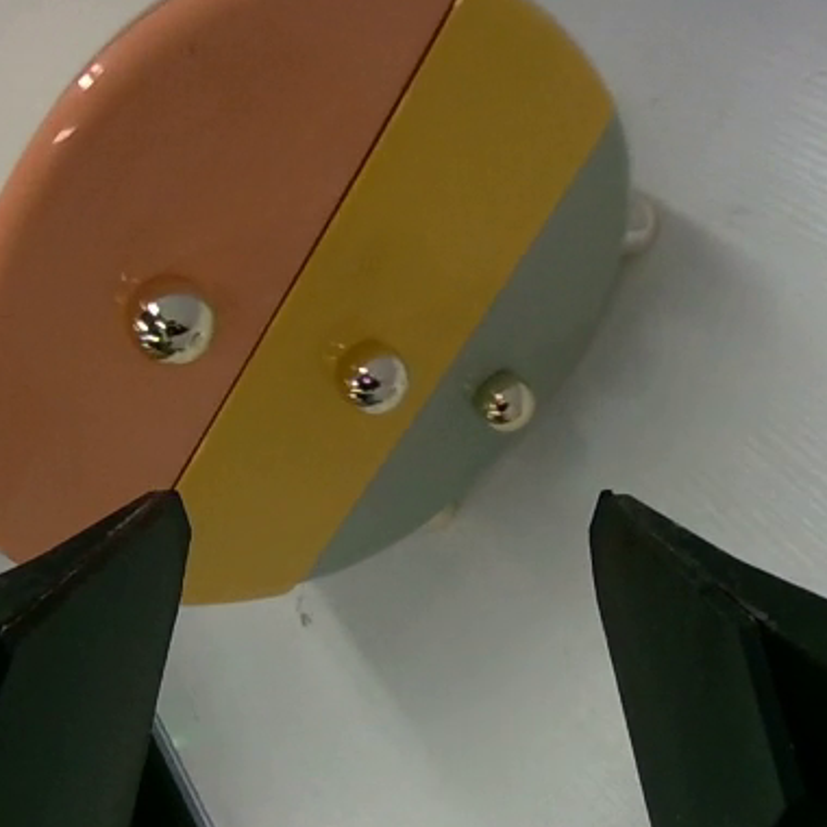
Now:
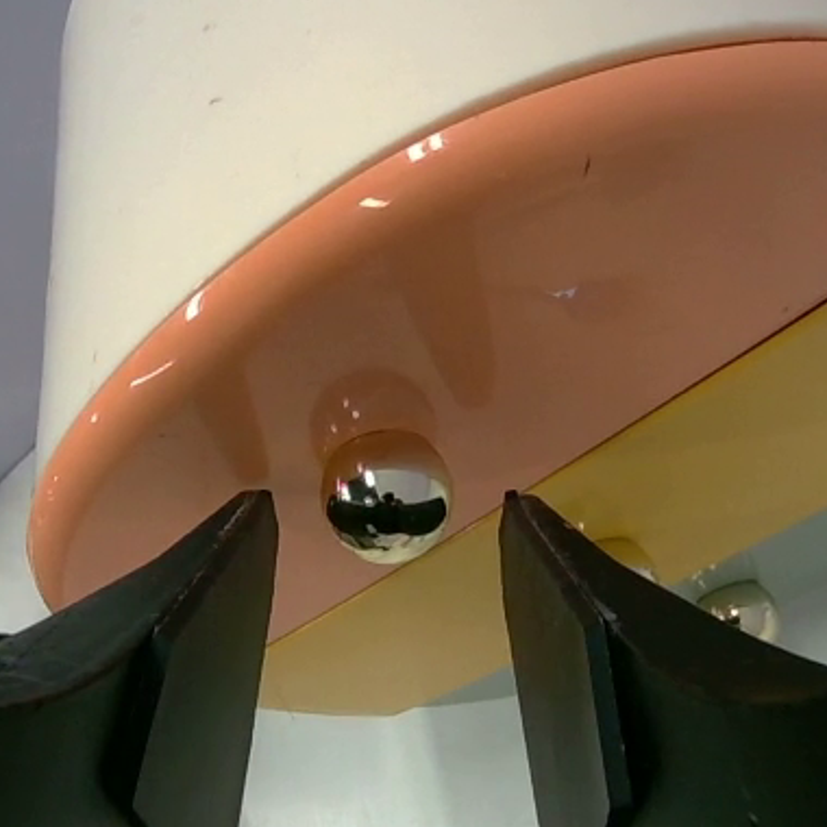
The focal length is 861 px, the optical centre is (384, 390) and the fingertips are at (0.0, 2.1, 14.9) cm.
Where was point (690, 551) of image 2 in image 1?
[431, 345]
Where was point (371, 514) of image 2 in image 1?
[164, 332]
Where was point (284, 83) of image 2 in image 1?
[1, 91]
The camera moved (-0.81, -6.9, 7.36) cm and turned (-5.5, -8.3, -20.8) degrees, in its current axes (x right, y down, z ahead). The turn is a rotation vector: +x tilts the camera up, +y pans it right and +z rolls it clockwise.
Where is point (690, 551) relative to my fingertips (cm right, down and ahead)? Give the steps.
Same point in image 1: (431, 345)
Lens distortion: small
Without the rotation = (431, 345) rotated by (5.5, 8.3, 20.8) degrees = (585, 305)
Disparity in y = 305 − 551 = -246 px
Pixels from centre = 305 − 390 = -85 px
Depth = (focal length × move down − pixels from centre × move ahead) / disparity = (861 × (-6.9) − (-85) × 7.36) / (-246) = (-5940.9 − (-625.6)) / (-246) = -5315.3 / (-246) = 21.6 cm
Right of the camera = (x − centre x) × depth / focal length = (690 − 384) × 21.6 / 861 = 7.7 cm
Down from the camera = (y − centre y) × depth / focal length = (551 − 390) × 21.6 / 861 = 4.0 cm
Offset = (right, down, depth) − fingertips = (7.7, 4.0, 21.6) − (0.0, 2.1, 14.9) = (7.7, 1.9, 6.7) cm
Would the fingertips close on that exact spot? no
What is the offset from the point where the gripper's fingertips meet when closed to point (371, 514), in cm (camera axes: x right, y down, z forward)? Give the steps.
Same point in image 1: (164, 332)
Lens distortion: small
Without the rotation = (164, 332) rotated by (5.5, 8.3, 20.8) degrees = (337, 200)
Disparity in y = 200 − 514 = -314 px
Pixels from centre = 200 − 390 = -190 px
Depth = (focal length × move down − pixels from centre × move ahead) / disparity = (861 × (-6.9) − (-190) × 7.36) / (-314) = (-5940.9 − (-1398.4)) / (-314) = -4542.5 / (-314) = 14.5 cm
Right of the camera = (x − centre x) × depth / focal length = (371 − 384) × 14.5 / 861 = -0.2 cm
Down from the camera = (y − centre y) × depth / focal length = (514 − 390) × 14.5 / 861 = 2.1 cm
Offset = (right, down, depth) − fingertips = (-0.2, 2.1, 14.5) − (0.0, 2.1, 14.9) = (-0.2, 0.0, -0.4) cm
Would the fingertips close on that exact spot? yes
